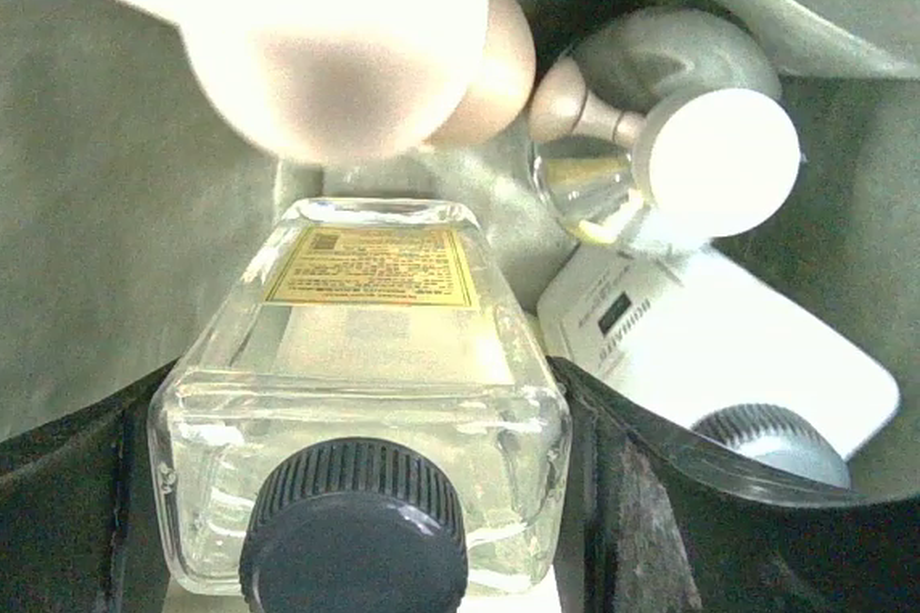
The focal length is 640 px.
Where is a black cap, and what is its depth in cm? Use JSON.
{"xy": [354, 546], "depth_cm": 8.6}
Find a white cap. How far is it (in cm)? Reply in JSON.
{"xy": [679, 143], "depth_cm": 13.3}
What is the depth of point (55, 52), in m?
0.102
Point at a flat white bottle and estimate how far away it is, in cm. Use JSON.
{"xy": [711, 345], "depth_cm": 15.9}
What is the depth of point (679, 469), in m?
0.078
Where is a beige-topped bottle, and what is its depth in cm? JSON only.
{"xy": [341, 23], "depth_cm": 9.4}
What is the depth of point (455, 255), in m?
0.171
